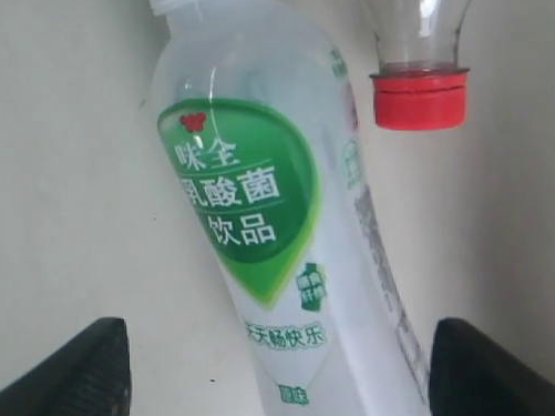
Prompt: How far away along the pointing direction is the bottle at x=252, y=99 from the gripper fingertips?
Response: 1.9 inches

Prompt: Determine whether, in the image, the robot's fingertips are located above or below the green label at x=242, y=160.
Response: below

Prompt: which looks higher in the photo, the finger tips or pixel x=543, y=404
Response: the finger tips

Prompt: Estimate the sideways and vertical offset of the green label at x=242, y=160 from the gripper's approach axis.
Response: 0.4 inches to the left; 1.2 inches up

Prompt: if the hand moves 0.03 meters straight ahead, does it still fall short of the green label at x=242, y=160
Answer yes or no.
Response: yes

